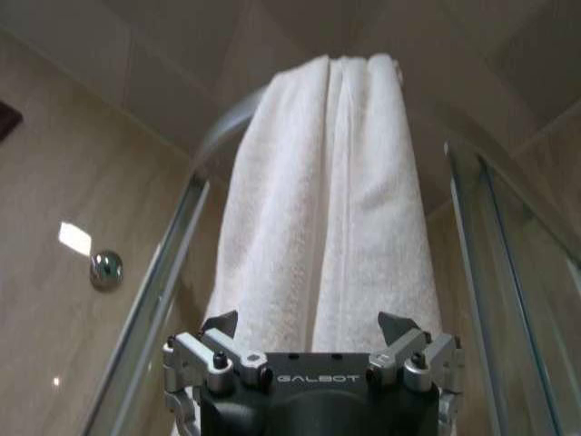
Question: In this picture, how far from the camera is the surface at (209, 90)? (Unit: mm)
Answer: 983 mm

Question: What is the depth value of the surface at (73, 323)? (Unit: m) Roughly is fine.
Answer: 0.81 m

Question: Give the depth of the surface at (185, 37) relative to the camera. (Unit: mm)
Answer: 888 mm

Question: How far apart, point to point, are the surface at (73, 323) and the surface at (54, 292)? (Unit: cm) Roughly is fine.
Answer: 8 cm

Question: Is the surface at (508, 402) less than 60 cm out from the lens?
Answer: yep

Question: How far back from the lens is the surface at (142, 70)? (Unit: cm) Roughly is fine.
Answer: 98 cm

